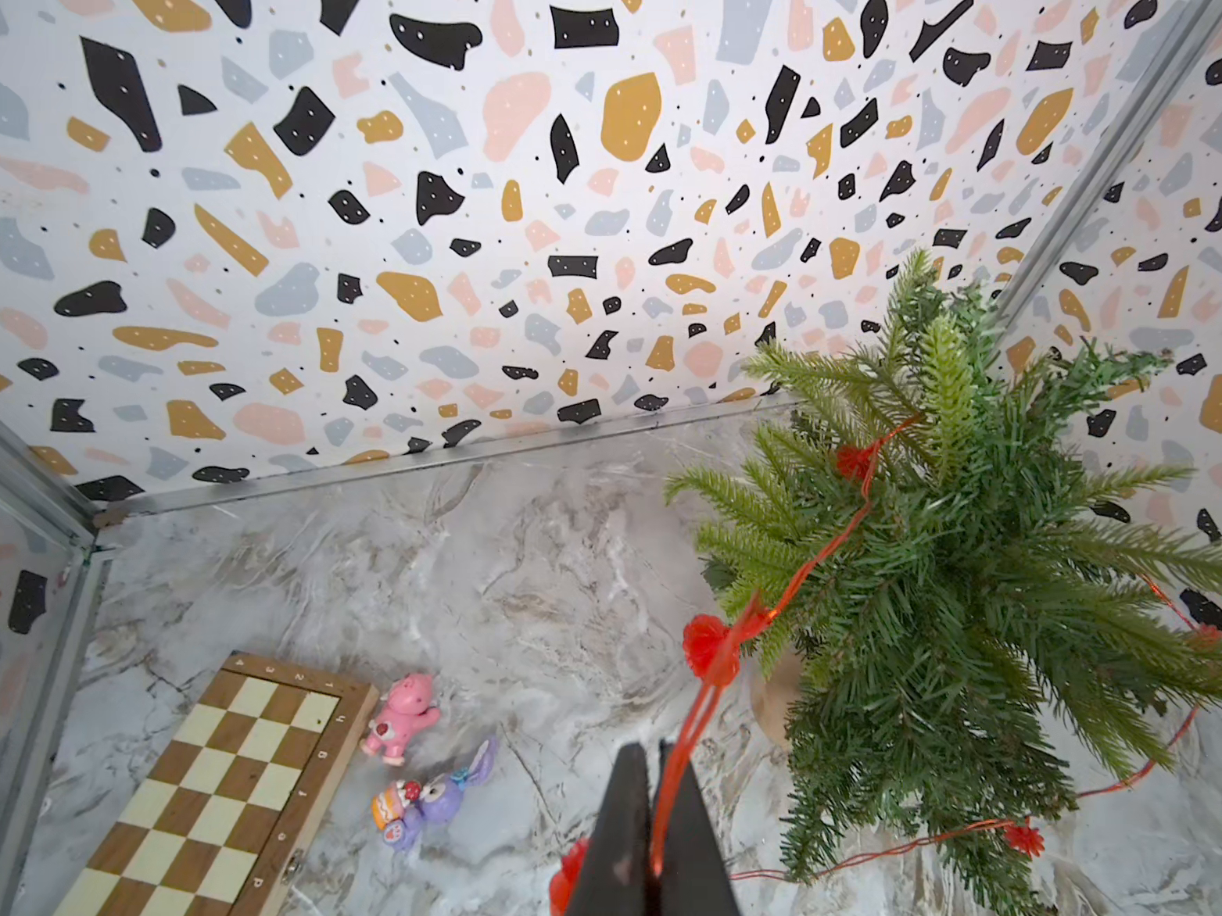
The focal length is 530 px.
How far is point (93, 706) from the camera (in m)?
0.43
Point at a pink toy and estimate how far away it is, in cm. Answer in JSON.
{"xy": [406, 713], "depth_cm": 43.3}
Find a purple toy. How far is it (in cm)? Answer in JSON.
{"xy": [412, 808], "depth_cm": 38.6}
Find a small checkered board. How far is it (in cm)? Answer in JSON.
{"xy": [219, 821], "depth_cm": 36.9}
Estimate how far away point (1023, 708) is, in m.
0.29
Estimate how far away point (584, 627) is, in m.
0.52
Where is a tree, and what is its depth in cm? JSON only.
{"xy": [980, 613], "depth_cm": 26.3}
